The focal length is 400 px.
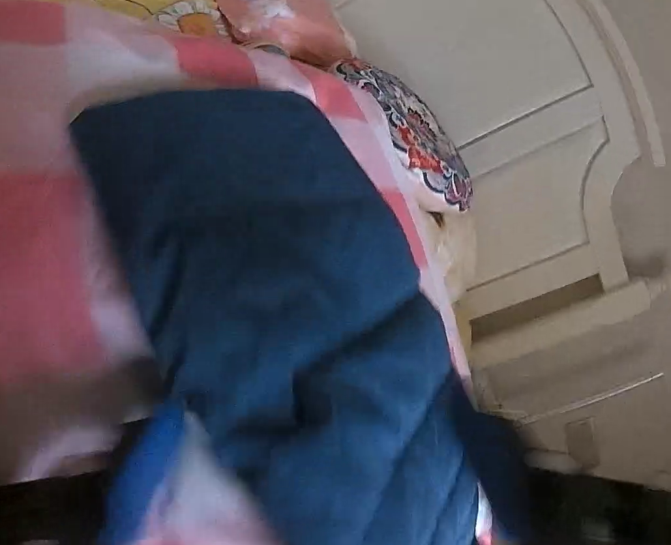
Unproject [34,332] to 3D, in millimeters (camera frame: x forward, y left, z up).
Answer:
(90, 84, -16)

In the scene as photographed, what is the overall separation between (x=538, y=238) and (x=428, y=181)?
0.37 meters

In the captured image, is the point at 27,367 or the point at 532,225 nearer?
the point at 27,367

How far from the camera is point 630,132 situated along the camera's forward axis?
2.315ft

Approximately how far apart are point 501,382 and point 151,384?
102.2 cm

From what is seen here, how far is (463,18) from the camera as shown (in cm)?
84.0

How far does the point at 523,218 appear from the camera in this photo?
861 mm

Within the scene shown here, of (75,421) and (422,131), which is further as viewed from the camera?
(422,131)

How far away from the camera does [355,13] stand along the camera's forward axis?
3.176 ft

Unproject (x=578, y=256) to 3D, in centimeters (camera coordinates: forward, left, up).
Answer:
(80.9, -55.4, 4.0)

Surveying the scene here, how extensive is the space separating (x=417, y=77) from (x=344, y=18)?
0.30 m

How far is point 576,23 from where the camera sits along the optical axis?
0.71 meters

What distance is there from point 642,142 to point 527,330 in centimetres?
53.4

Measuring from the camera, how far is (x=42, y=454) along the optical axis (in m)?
0.08

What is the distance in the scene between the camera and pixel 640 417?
798 millimetres

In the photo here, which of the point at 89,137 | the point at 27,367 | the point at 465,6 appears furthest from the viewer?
the point at 465,6

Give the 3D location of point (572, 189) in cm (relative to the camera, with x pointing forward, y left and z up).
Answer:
(79.6, -53.7, 19.1)

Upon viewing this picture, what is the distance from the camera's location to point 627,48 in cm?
65.9

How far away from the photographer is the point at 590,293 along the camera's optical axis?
80.6 cm

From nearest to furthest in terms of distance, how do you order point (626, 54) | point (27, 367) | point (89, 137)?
point (27, 367) → point (89, 137) → point (626, 54)

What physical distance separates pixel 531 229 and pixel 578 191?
0.480 feet

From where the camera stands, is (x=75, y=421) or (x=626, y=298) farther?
(x=626, y=298)

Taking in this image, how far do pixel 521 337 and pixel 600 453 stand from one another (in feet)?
1.47
